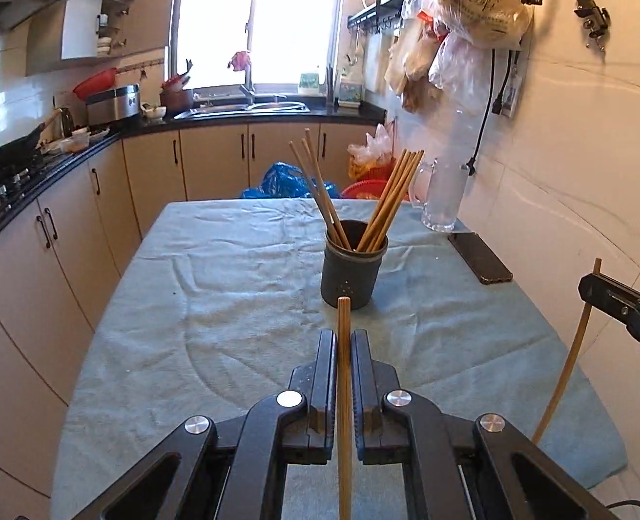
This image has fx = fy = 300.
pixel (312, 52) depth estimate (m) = 1.71
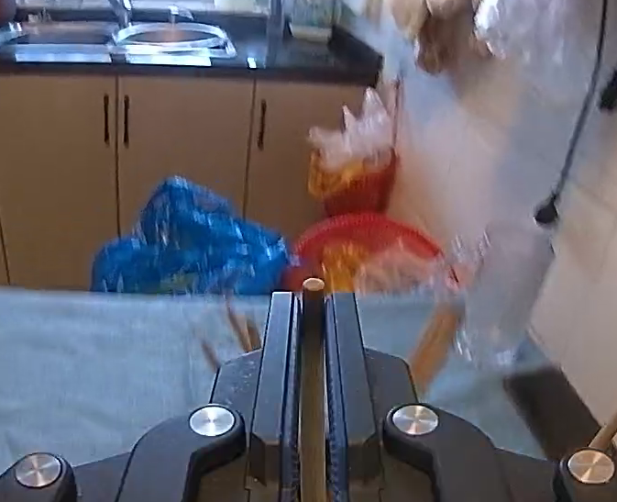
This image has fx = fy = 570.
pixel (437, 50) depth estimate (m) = 1.08
